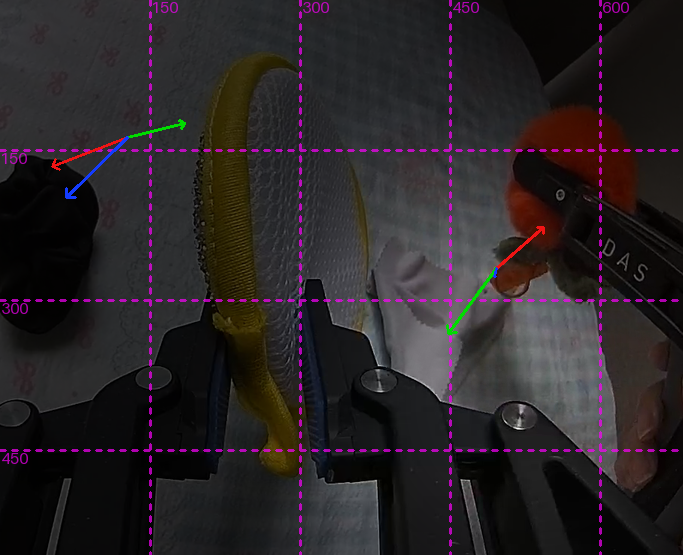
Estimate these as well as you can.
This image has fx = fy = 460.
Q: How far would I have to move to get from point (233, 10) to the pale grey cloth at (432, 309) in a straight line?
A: My estimate is 246 mm.
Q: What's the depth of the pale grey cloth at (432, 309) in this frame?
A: Roughly 298 mm.
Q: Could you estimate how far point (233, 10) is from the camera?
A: Close to 278 mm.
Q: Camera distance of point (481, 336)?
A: About 304 mm.
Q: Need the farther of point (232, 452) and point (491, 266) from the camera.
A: The more distant is point (491, 266).
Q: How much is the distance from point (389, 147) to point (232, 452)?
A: Around 222 mm.
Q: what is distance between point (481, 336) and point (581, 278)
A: About 111 mm, straight-line.
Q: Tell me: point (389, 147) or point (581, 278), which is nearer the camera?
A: It's point (581, 278).
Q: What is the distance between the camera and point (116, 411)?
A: 67 mm.
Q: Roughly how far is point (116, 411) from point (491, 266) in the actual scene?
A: That's roughly 310 mm.
